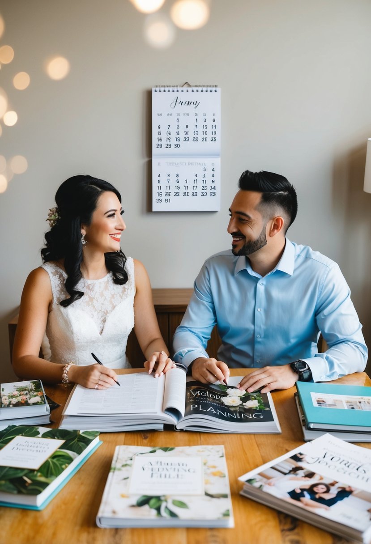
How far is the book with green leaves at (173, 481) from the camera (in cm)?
92.9
